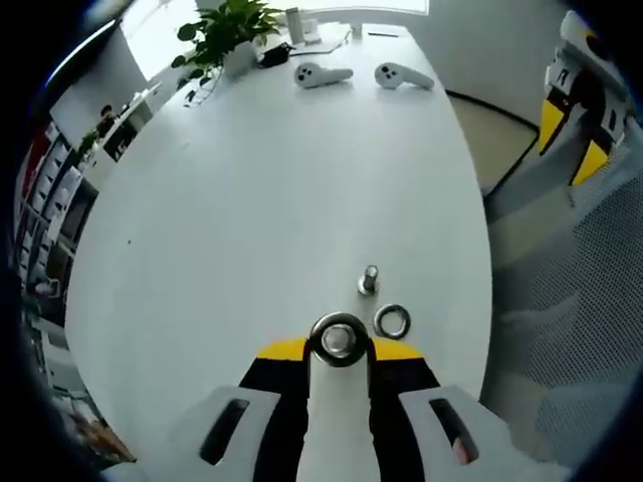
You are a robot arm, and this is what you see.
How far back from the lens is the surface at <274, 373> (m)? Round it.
It's about 0.07 m away.
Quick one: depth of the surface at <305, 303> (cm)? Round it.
I'd say 21 cm.
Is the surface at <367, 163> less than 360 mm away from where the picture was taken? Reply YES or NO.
YES
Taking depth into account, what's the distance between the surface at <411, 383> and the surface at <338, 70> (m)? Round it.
I'd say 0.52 m.
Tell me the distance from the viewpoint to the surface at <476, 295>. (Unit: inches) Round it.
Looks like 7 in.
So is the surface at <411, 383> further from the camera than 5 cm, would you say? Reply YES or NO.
YES
